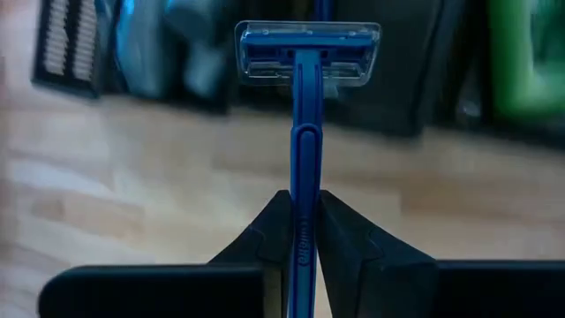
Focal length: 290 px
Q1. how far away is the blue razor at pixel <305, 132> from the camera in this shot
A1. 8.8 centimeters

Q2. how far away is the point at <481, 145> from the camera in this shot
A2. 16.5 centimeters

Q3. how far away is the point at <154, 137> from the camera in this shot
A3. 26.7 centimeters

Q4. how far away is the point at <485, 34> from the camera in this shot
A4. 14.7 centimeters

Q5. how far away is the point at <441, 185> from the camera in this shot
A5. 17.4 centimeters

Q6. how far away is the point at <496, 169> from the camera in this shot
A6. 16.2 centimeters

